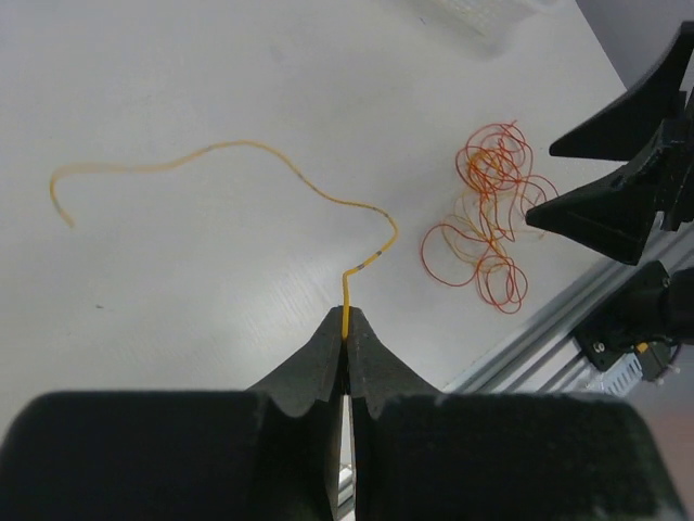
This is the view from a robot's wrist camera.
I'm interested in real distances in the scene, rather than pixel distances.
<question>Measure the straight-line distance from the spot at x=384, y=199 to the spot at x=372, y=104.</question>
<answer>125 millimeters</answer>
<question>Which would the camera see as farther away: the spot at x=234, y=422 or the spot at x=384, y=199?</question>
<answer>the spot at x=384, y=199</answer>
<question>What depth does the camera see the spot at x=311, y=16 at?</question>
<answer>529 millimeters</answer>
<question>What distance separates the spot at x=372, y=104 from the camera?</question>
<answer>531 millimeters</answer>
